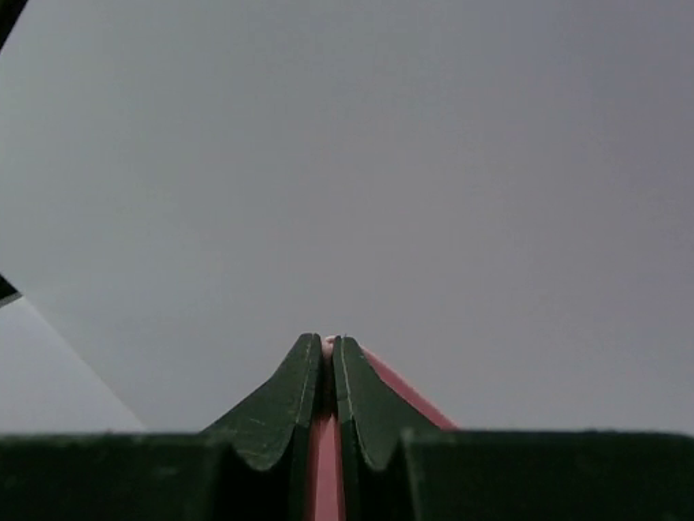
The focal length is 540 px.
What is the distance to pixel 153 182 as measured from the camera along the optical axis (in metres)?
0.748

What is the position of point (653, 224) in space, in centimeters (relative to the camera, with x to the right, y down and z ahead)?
(36.9, -4.3, 65.6)

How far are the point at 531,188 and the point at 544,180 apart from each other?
1.8 centimetres

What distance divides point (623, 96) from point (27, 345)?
0.935 meters

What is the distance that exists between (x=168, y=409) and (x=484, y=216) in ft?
2.069

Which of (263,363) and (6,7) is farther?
(6,7)

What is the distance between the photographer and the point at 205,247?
0.771m

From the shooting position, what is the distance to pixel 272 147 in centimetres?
69.5

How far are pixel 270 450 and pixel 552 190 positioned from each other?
651 millimetres

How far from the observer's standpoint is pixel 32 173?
792 mm

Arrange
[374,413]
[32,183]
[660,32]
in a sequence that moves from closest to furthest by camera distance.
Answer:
[374,413]
[660,32]
[32,183]

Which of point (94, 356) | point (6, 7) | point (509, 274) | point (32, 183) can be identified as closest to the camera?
point (509, 274)

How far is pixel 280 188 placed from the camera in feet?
2.346

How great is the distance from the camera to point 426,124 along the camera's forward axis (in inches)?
25.54

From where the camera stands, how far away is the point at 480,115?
63.4 centimetres

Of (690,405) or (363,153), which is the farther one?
(690,405)

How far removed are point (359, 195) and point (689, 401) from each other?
0.534 meters

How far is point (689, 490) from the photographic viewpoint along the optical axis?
1.23 inches

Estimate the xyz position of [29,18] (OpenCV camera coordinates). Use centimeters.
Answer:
(-42.0, -32.0, 69.4)

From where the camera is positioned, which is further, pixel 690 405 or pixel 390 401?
pixel 690 405

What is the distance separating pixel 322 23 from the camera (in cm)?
62.0

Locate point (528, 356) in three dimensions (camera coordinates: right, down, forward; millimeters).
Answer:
(255, 135, 760)

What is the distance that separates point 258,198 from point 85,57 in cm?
29.2
